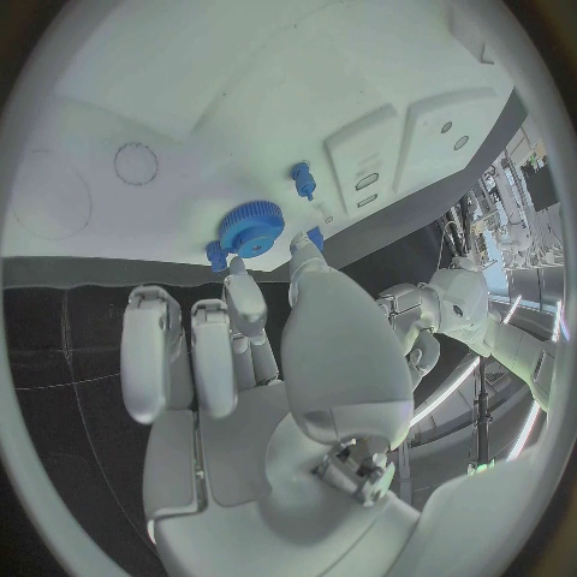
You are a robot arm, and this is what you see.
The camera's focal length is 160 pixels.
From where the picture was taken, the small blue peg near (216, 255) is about six inches away.
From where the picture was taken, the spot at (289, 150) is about three inches away.
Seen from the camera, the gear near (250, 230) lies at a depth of five inches.
